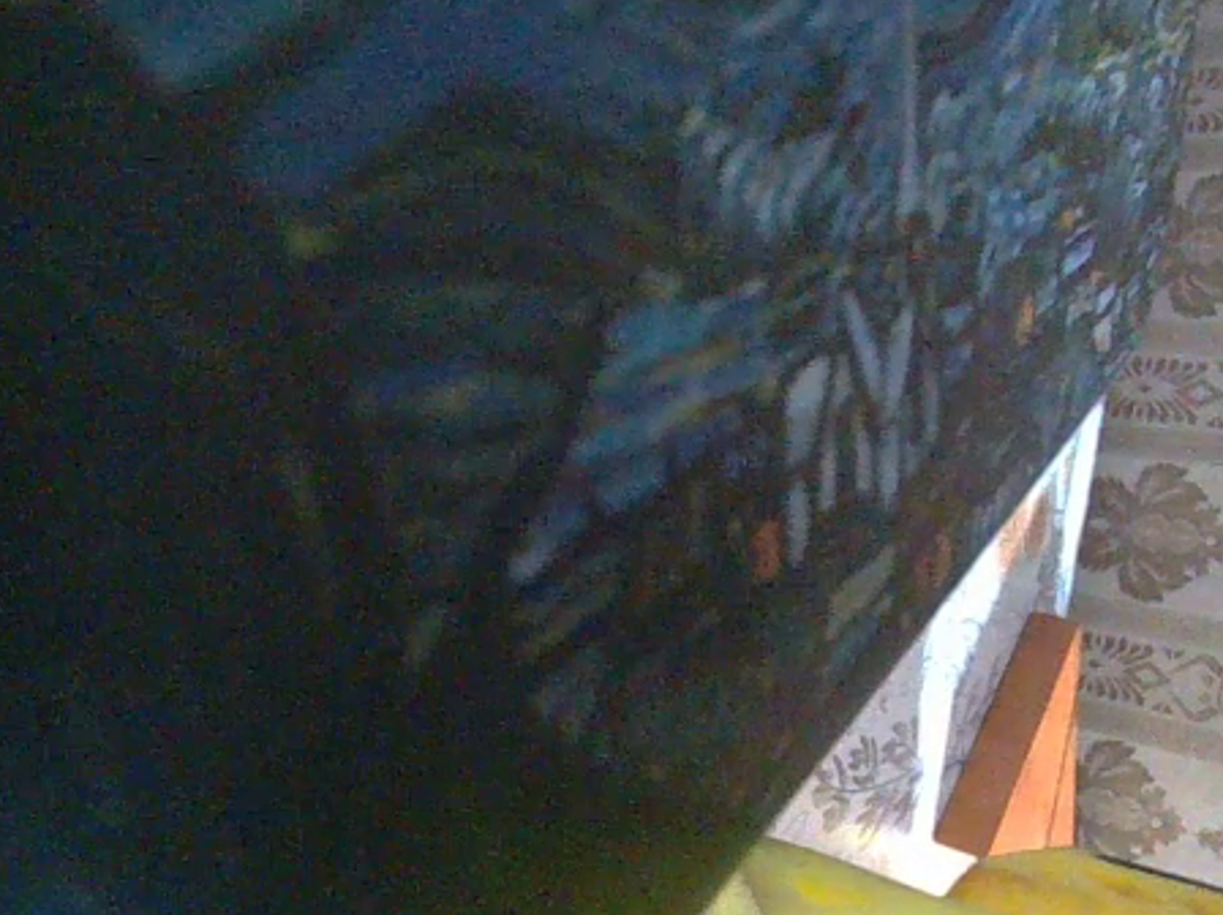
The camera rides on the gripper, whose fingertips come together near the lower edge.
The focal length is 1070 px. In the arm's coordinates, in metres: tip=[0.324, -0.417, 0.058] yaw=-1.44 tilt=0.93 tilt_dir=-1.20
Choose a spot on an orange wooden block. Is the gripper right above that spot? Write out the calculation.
Orange wooden block: pixel (1011, 804)
Where the gripper would land: (236, 757)
Error right in the image ~ 0.318 m
Error up in the image ~ -0.153 m
Image right, in the arm's axes = (cos(yaw), sin(yaw)) = (cos(-1.44), sin(-1.44)) = (0.130, -0.991)
Image up, in the arm's axes = (-sin(yaw), cos(yaw)) = (0.991, 0.130)
Move = error right * image right + error up * image up = 0.318 * (0.130, -0.991) + (-0.153) * (0.991, 0.130) = (-0.110, -0.335) m
New position = tip + move = (0.324, -0.417) + (-0.110, -0.335) = (0.214, -0.752) m
Distance to move = sqrt((-0.110)**2 + (-0.335)**2) = 0.353 m
Lined up (within 0.02 m)? 0.353 >= 0.02, so no
